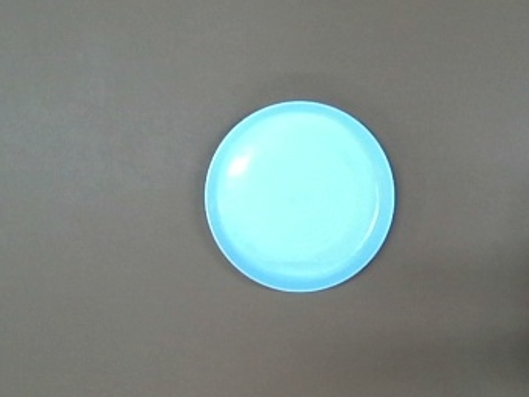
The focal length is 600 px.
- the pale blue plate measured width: 188 millimetres.
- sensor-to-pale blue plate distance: 602 millimetres.
